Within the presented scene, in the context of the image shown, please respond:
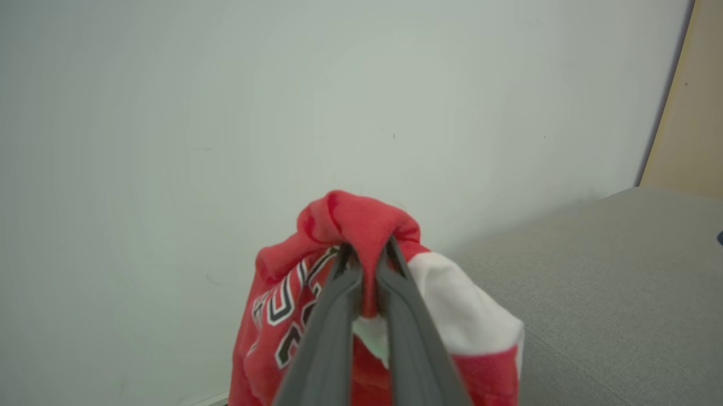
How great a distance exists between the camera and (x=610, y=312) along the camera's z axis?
42.8 centimetres

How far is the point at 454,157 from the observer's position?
2.324 ft

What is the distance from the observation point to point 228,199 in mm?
492

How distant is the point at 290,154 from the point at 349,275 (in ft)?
1.542

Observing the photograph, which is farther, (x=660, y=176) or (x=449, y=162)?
(x=660, y=176)

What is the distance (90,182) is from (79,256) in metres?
0.123

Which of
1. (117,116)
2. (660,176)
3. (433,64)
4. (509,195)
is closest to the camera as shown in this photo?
(117,116)

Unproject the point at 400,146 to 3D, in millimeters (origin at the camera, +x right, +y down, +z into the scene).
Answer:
(88, -158, 623)

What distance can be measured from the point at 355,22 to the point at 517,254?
570mm

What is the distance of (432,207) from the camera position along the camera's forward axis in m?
0.732

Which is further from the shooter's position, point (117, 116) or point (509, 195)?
point (509, 195)

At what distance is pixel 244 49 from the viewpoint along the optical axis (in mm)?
429

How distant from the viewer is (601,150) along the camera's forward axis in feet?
3.426

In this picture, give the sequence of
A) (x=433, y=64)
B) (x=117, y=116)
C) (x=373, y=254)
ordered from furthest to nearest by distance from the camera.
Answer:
(x=433, y=64)
(x=117, y=116)
(x=373, y=254)

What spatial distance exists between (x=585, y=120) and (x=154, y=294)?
1314 mm

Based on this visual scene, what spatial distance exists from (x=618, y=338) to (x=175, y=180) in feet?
2.392

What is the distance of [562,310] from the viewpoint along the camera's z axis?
0.448m

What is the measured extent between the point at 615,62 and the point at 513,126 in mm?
539

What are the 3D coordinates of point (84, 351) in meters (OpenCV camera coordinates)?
(-0.490, 0.241, 0.458)

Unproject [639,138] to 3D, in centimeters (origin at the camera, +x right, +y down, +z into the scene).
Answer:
(125.4, -35.1, 118.0)

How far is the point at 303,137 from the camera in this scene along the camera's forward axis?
0.518 metres

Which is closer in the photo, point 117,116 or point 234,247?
point 117,116

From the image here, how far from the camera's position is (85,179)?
38.9cm
